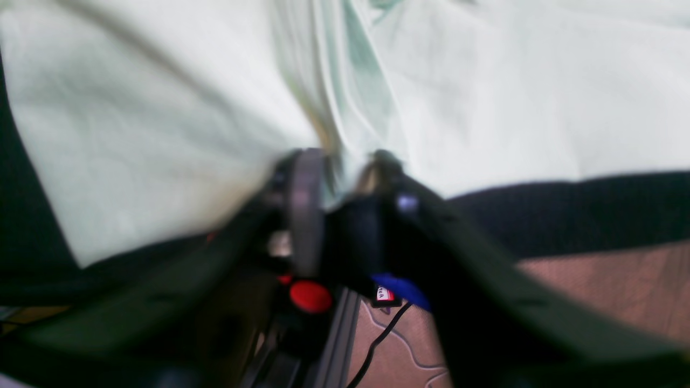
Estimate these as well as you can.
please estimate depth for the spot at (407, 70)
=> It's 0.114 meters away.
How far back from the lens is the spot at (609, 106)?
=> Depth: 0.130 meters.
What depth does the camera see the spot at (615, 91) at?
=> Around 0.129 meters.
